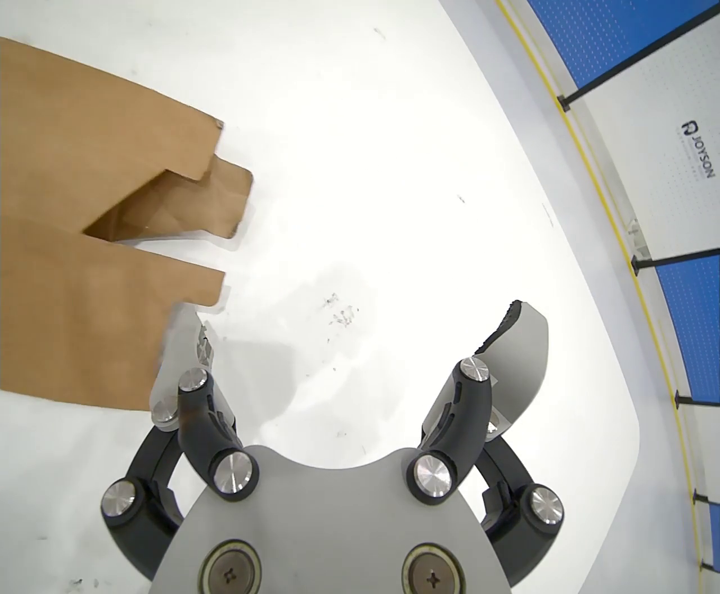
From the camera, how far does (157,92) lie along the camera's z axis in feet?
0.48

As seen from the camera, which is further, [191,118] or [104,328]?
[191,118]

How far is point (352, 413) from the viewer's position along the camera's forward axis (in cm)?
18.0

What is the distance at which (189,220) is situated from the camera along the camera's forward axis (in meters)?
0.15

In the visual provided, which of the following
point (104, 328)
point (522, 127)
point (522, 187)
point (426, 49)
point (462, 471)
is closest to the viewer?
point (462, 471)

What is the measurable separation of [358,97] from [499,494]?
0.27 m

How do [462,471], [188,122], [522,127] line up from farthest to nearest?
[522,127], [188,122], [462,471]

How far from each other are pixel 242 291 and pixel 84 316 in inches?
2.81

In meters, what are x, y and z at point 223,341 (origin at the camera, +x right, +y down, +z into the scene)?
(-0.065, 0.026, 0.155)

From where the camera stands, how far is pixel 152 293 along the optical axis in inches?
5.37

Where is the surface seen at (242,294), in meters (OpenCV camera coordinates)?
(-0.058, -0.001, 0.163)

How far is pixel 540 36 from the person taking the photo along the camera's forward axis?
70.77 inches

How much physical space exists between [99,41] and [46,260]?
0.467 feet

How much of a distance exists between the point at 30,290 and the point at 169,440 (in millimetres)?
104

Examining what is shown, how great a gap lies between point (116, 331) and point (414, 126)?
269 millimetres

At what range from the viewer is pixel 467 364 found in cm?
8.2

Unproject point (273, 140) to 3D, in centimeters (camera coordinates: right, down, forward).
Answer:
(-4.5, -10.7, 18.4)

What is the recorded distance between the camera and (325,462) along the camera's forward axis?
0.17 m

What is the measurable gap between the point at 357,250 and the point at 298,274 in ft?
0.16

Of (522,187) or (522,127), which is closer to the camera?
(522,187)

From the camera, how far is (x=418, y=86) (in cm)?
25.0

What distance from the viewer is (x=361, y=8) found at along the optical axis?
0.777 feet
